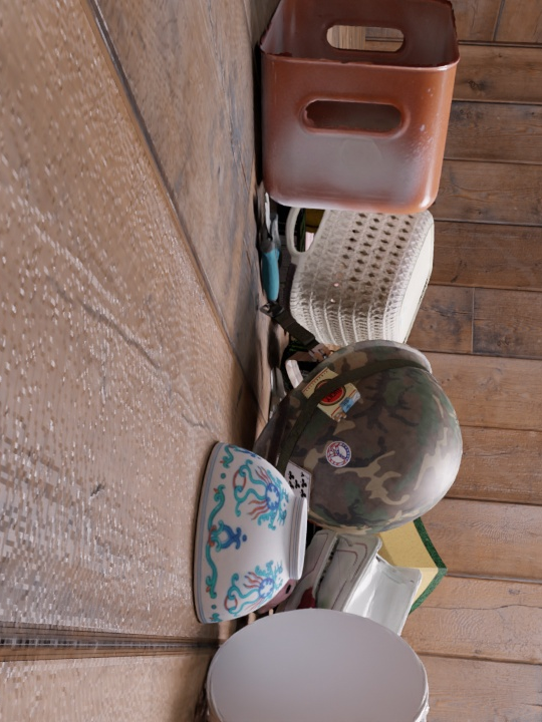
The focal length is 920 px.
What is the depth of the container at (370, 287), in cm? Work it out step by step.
Edges: (293, 277), (430, 277)
Real size ≈ 16.0 cm
Size in pixels = 430 − 293 = 137 px
Distance from the camera = focal length × real size ÷ size in pixels = 920 × 16.0 ÷ 137 = 107.4 cm
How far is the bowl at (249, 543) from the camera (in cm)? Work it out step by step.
Edges: (232, 444), (216, 623)
Real size ≈ 14.5 cm
Size in pixels = √((232 − 216)² + (623 − 444)²) = 180 px
Distance from the camera = focal length × real size ÷ size in pixels = 920 × 14.5 ÷ 180 = 74.1 cm
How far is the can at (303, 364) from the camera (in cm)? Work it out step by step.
Edges: (285, 389), (328, 347)
Real size ≈ 7.3 cm
Size in pixels = √((328 − 285)² + (389 − 347)²) = 60 px
Distance from the camera = focal length × real size ÷ size in pixels = 920 × 7.3 ÷ 60 = 111.9 cm
